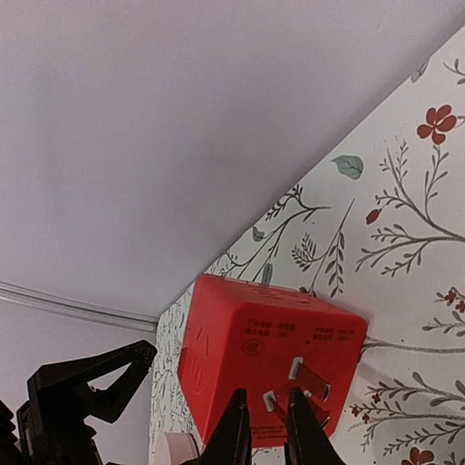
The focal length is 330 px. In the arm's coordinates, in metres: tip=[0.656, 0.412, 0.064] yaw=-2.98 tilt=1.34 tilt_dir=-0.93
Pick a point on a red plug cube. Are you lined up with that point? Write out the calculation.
Red plug cube: pixel (262, 339)
Spot straight below the gripper: (376, 397)
Offset right in the image ~ -0.003 m
Offset up in the image ~ 0.021 m
Image right, in the arm's axes = (cos(yaw), sin(yaw)) = (cos(-2.98), sin(-2.98)) = (-0.987, -0.161)
Image up, in the arm's axes = (-sin(yaw), cos(yaw)) = (0.161, -0.987)
Move = offset right * image right + offset up * image up = -0.003 * (-0.987, -0.161) + 0.021 * (0.161, -0.987) = (0.006, -0.020) m
New position = tip + move = (0.656, 0.412) + (0.006, -0.020) = (0.662, 0.392) m
Distance to move = sqrt(0.006**2 + (-0.020)**2) = 0.021 m
Lined up (within 0.02 m)? 0.021 >= 0.02, so no
